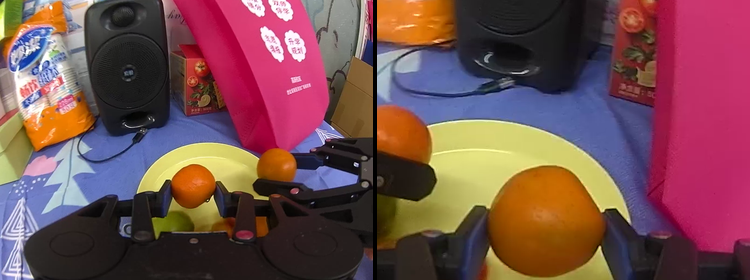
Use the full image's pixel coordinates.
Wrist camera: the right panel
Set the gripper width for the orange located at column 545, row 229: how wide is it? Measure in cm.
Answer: 3.5 cm.
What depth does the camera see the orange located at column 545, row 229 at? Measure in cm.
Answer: 11.6 cm.
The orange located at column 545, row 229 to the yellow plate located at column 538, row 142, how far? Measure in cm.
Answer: 16.1 cm.
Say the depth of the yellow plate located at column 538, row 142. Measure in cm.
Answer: 27.6 cm.
